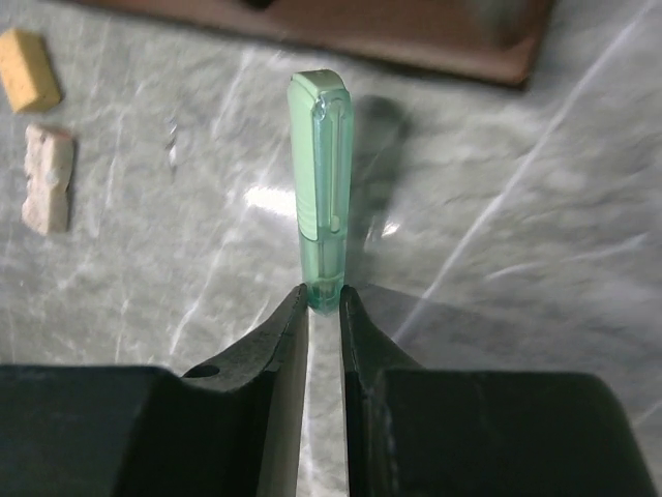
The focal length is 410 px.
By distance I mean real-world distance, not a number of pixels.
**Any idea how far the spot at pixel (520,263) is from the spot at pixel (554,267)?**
10 millimeters

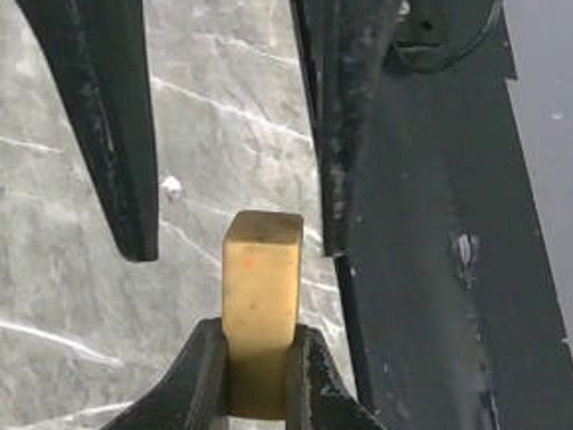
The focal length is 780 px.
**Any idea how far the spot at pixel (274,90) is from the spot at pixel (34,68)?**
111 millimeters

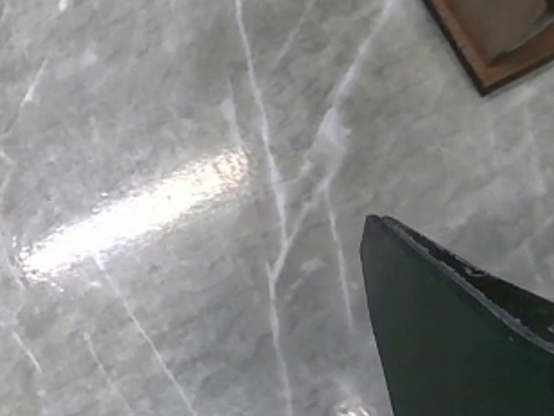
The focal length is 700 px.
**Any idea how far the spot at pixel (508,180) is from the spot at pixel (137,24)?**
167 millimeters

